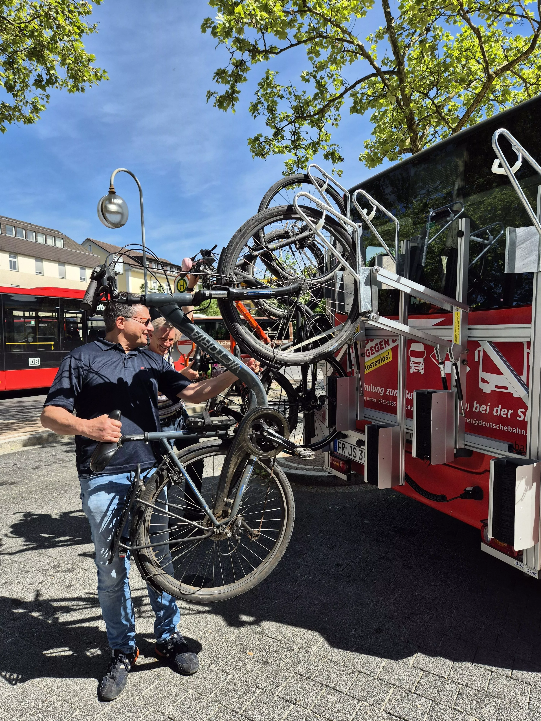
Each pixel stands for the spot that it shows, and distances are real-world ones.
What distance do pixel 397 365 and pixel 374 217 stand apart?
1726 mm

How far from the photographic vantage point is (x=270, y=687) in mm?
2240

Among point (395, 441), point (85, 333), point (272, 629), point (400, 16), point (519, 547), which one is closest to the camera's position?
point (519, 547)

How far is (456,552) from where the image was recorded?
3643 mm

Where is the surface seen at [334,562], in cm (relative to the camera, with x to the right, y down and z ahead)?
(51, 161, 350)

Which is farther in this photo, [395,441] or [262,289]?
[395,441]

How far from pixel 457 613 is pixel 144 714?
1948 millimetres

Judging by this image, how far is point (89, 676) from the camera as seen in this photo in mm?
2346

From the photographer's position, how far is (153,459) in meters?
2.49

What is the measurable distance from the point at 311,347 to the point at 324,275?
69 centimetres

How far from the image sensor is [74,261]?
1977 inches

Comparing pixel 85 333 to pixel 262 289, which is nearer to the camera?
pixel 262 289

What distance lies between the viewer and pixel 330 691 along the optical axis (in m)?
2.21

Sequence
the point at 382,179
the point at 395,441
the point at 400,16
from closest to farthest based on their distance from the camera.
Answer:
1. the point at 395,441
2. the point at 382,179
3. the point at 400,16

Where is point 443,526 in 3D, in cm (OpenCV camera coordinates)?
(163, 156, 413)

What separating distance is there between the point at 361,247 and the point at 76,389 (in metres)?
2.69

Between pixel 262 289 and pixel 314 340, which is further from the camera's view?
pixel 314 340

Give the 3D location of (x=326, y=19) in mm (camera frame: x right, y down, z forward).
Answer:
(944, -5786, 7434)

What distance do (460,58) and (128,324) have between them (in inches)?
362

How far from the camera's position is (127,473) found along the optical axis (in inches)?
92.9

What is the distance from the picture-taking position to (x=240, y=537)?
265cm

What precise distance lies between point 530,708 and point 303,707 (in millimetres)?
1078

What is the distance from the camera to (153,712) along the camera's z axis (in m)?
2.11
